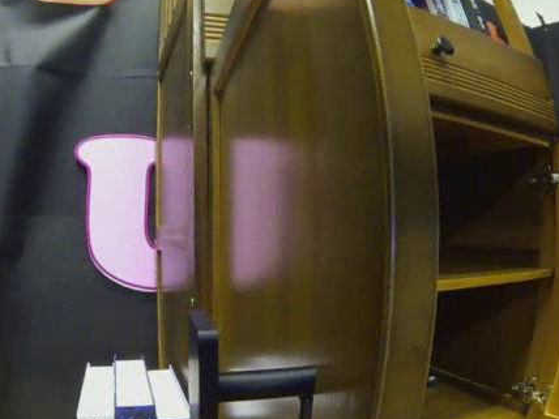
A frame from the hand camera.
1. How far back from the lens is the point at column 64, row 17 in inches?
23.8 inches.
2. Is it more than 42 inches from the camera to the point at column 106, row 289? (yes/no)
No.
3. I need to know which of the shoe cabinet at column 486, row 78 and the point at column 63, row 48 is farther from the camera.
The point at column 63, row 48.
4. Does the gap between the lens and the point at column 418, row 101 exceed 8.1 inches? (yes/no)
No.
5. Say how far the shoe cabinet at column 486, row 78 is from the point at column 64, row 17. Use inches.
26.7 inches.
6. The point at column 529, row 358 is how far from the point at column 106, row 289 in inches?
28.1 inches.
